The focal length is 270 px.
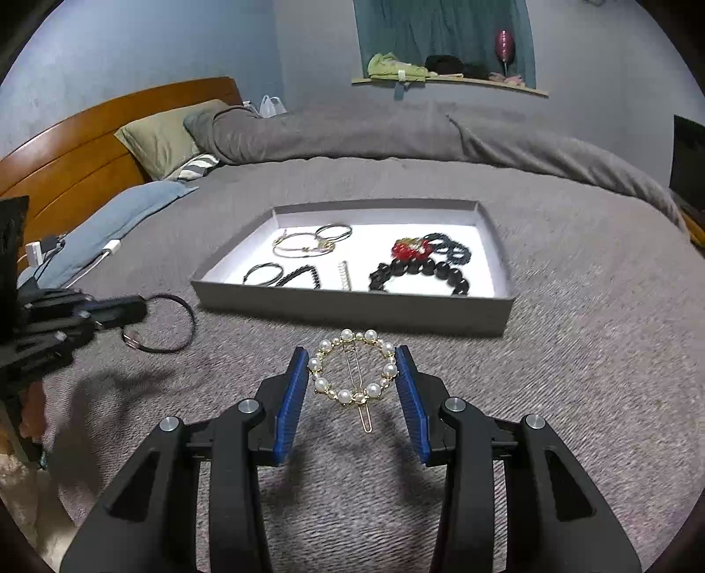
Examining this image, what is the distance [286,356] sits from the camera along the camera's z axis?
0.637 feet

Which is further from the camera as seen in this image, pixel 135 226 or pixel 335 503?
pixel 135 226

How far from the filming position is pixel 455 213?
31.6cm

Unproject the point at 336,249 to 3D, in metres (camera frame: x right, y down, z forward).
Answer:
(-0.014, -0.046, 0.318)

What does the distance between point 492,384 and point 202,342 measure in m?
0.23

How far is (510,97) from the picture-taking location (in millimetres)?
1444

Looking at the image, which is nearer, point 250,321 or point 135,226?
point 250,321

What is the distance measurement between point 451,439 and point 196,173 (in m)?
1.16

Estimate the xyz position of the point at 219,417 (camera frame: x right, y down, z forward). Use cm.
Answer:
(-4.0, 4.0, 7.1)

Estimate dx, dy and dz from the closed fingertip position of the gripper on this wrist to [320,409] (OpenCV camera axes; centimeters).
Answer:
(-1.8, 3.7, 2.4)

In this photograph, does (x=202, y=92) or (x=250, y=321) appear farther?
(x=202, y=92)

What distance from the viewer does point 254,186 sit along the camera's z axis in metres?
0.62

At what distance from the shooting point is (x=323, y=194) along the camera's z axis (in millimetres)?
490

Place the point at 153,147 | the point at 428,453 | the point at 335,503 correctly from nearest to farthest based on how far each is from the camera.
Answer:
the point at 428,453
the point at 335,503
the point at 153,147

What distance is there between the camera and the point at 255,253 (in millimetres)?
345

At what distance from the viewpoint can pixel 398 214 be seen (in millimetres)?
340

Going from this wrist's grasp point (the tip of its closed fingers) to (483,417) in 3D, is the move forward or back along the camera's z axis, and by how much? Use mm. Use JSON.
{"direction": "back", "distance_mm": 60}

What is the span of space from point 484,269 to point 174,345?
30.8 cm

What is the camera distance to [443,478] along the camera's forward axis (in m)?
0.11

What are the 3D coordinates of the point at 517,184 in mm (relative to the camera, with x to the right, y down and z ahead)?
(343, -212, 446)

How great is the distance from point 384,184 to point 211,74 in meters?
1.72

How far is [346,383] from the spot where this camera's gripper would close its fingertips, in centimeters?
4.4

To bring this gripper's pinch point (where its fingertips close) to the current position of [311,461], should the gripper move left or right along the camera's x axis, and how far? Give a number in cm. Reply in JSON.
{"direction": "left", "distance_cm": 2.2}

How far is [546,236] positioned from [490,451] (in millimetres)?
334

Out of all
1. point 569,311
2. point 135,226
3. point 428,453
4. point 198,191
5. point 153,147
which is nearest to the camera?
point 428,453

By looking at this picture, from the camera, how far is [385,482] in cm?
11.1

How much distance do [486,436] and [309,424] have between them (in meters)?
0.11
